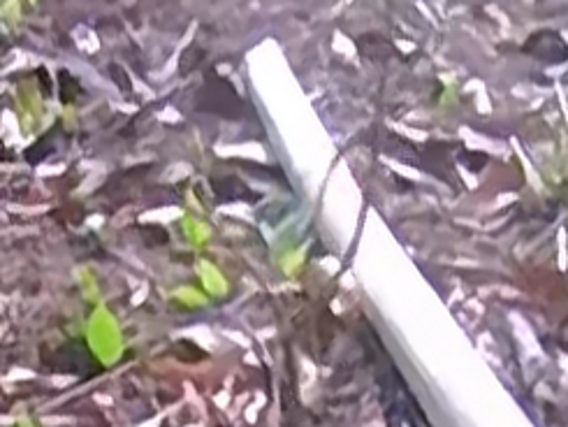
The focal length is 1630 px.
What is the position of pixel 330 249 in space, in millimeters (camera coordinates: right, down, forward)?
(33, 26, 1183)

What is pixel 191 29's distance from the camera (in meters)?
1.75

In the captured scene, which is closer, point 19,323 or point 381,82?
point 19,323

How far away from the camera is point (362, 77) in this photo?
1.63m

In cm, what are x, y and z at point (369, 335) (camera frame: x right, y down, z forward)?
(5.7, 8.2, 110.6)

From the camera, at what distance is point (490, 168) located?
1383 mm

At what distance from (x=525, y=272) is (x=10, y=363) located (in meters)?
0.38

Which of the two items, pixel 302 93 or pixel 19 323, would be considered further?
pixel 302 93

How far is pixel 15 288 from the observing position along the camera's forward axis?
121.2cm

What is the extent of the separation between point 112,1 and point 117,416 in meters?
0.91

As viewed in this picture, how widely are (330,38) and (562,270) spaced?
1.954 feet

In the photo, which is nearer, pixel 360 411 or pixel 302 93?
pixel 360 411

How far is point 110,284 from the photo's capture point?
1.18 metres

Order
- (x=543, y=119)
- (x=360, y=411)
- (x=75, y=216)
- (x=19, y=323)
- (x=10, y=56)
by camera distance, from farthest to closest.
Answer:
(x=10, y=56)
(x=543, y=119)
(x=75, y=216)
(x=19, y=323)
(x=360, y=411)

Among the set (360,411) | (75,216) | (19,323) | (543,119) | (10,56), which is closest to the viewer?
(360,411)

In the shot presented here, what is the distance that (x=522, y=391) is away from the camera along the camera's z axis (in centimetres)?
104.8

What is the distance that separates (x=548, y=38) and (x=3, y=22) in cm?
57.5

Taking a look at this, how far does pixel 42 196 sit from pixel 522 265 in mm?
450

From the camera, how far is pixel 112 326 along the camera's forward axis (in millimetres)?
1088

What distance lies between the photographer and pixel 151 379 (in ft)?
3.50

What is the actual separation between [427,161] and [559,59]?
1.081 ft

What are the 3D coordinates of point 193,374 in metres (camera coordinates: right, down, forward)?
(-0.059, 0.106, 1.073)

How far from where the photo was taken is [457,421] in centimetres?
97.0
